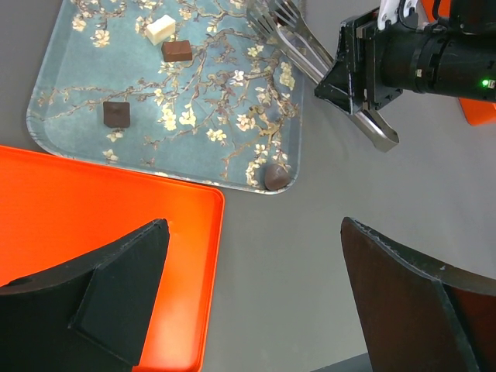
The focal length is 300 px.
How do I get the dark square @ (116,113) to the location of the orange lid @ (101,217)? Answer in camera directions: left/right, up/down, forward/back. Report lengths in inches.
left 0.4, then down 4.4, then back 0.5
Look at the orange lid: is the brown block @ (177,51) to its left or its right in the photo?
right
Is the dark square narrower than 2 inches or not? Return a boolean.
true
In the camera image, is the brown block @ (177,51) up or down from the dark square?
up
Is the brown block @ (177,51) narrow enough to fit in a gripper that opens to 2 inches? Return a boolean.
true
